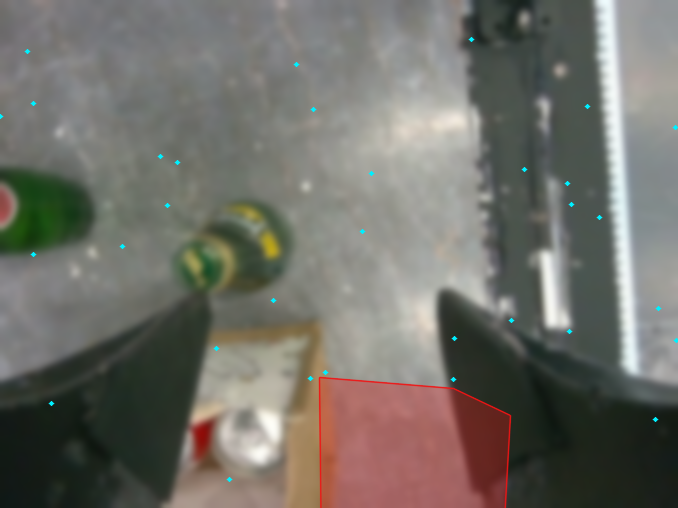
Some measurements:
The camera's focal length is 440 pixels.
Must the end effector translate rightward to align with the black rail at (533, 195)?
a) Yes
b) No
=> a) Yes
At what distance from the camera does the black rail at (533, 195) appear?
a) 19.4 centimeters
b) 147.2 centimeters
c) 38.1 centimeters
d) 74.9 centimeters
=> c) 38.1 centimeters
